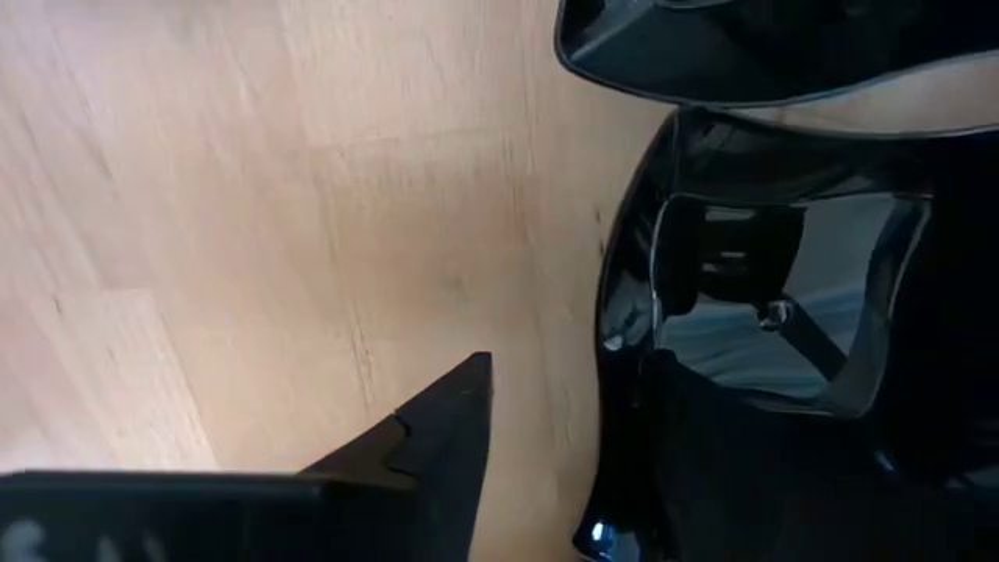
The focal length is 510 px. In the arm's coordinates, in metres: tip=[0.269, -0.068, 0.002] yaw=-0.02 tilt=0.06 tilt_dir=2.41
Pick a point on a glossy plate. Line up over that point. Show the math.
Glossy plate: at (781, 313)
Going straight down, the gripper lands at: (548, 345)
Error right in the picture ≈ 0.050 m
Error up in the picture ≈ 0.013 m
Picture right, in the arm's axes = (cos(yaw), sin(yaw)) = (cos(-0.02), sin(-0.02)) = (1.000, -0.020)
Picture up, in the arm's axes = (-sin(yaw), cos(yaw)) = (0.020, 1.000)
Move = error right × picture right + error up × picture up = 0.050 × (1.000, -0.020) + 0.013 × (0.020, 1.000) = (0.050, 0.012) m
Goal = tip + move = (0.269, -0.068) + (0.050, 0.012) = (0.319, -0.056) m
Length of the move = √(0.050² + 0.012²) = 0.051 m
Lined up before moving (within 0.02 m)? 0.051 ≥ 0.02, so no
